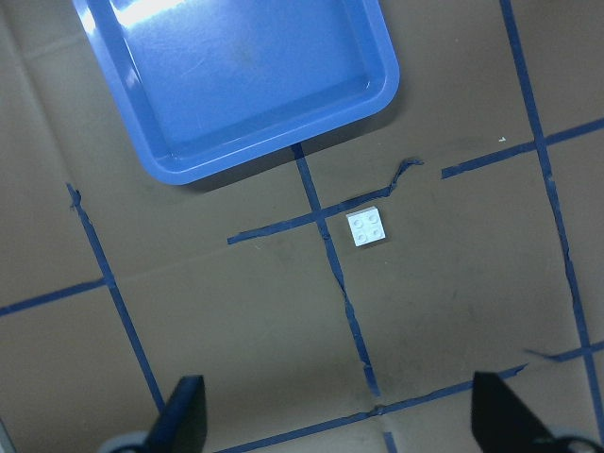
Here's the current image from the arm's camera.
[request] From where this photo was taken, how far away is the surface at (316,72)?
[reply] 17 in
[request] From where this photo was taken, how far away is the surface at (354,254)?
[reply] 19 in
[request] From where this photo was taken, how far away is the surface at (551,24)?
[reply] 17 in
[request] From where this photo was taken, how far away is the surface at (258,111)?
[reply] 18 in
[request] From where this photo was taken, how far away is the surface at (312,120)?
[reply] 17 in
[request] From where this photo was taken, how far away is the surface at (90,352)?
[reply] 19 in
